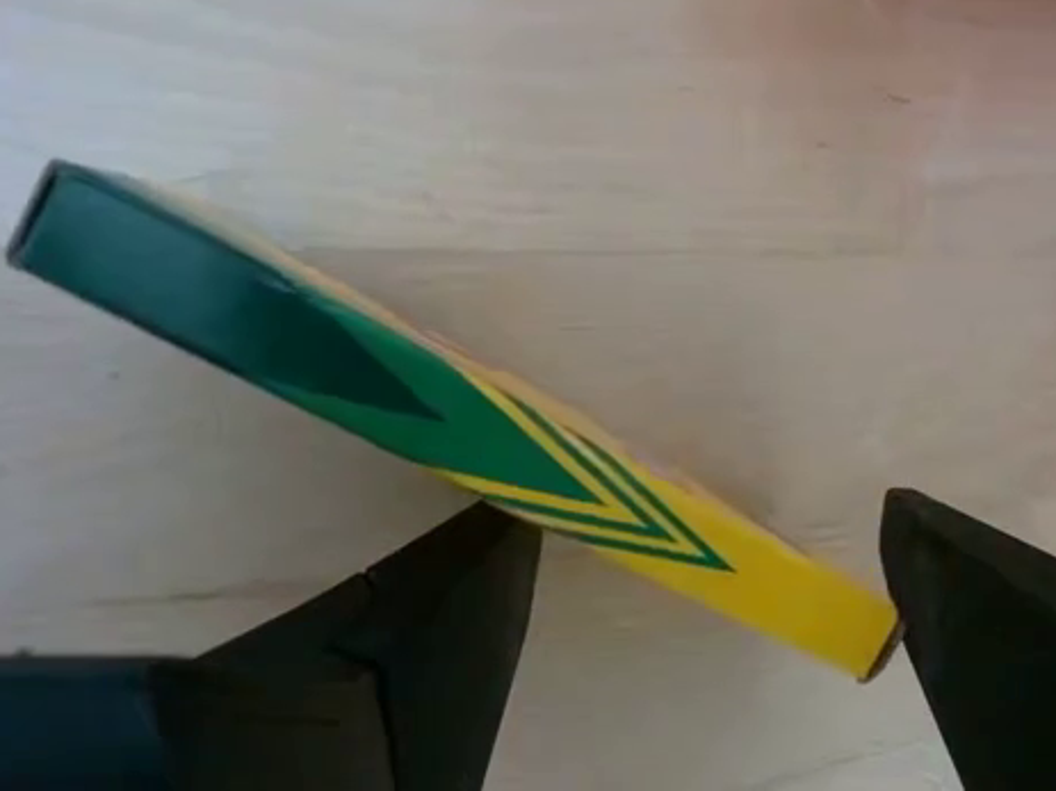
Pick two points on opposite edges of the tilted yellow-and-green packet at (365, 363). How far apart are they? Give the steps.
Real span ~ 10.8 cm
Endpoints: (32, 197), (900, 629)
Apparent span = sqrt((900 - 32)**2 + (629 - 197)**2) = 970 px
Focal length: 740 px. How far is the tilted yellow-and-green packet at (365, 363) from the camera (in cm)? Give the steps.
Depth = focal length * real span / apparent span = 740 * 10.8 / 970 = 8.2 cm
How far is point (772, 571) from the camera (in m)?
0.093
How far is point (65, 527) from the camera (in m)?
0.096
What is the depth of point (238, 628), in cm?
10.3
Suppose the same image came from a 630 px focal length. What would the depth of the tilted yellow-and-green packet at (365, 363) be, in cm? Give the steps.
Depth = focal length * real span / apparent span = 630 * 10.8 / 970 = 7.0 cm
